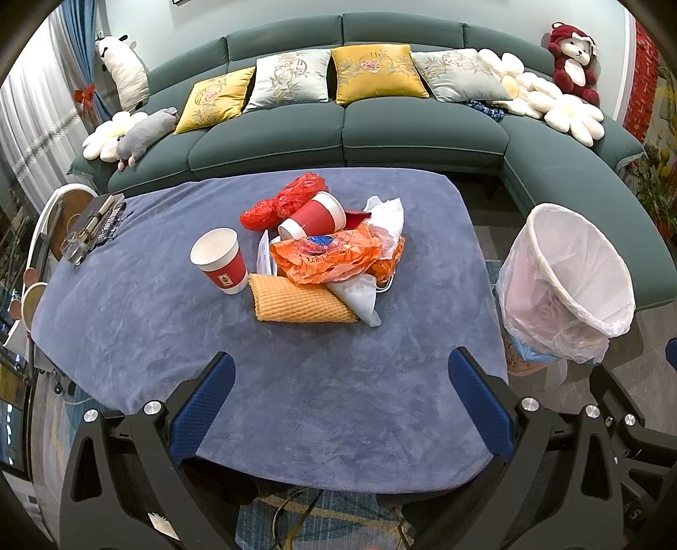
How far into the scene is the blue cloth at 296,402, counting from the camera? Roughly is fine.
Roughly 28 cm.

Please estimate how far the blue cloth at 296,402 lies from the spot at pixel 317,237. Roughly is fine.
Roughly 22 cm.

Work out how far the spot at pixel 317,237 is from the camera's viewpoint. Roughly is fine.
Roughly 37 cm.

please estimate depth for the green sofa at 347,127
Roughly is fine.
Roughly 89 cm.

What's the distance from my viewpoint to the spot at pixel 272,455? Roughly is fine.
Roughly 24 cm.

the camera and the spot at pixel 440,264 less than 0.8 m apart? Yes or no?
Yes.

